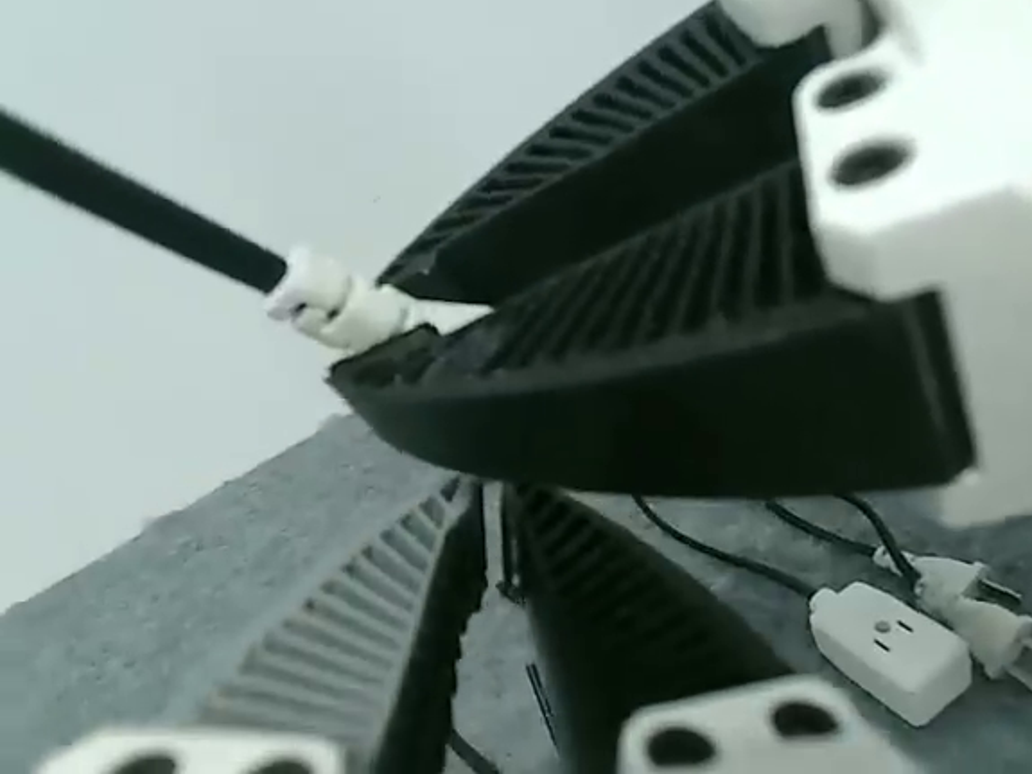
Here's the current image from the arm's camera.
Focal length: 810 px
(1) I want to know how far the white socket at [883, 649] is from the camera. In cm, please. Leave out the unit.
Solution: 28.7
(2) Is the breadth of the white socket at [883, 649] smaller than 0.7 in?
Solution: No.
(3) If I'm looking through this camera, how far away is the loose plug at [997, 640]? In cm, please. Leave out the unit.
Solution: 28.8
